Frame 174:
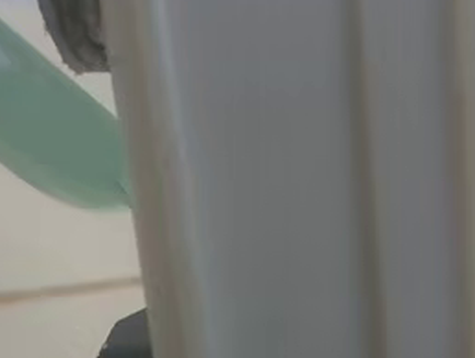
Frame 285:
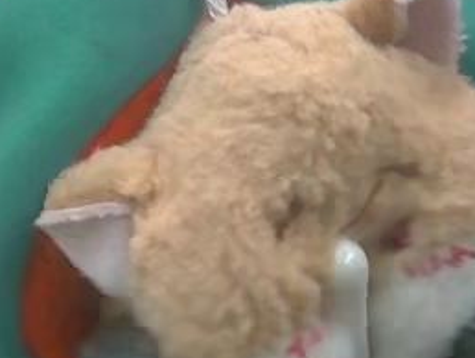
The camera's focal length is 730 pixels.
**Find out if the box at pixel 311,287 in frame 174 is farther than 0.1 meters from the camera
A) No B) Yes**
A

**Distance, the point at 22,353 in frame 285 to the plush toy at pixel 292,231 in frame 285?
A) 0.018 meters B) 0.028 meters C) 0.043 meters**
C

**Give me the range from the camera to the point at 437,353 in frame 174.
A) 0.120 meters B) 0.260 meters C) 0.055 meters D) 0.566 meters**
C

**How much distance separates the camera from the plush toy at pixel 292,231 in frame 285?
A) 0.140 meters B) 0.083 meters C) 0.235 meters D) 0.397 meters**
B

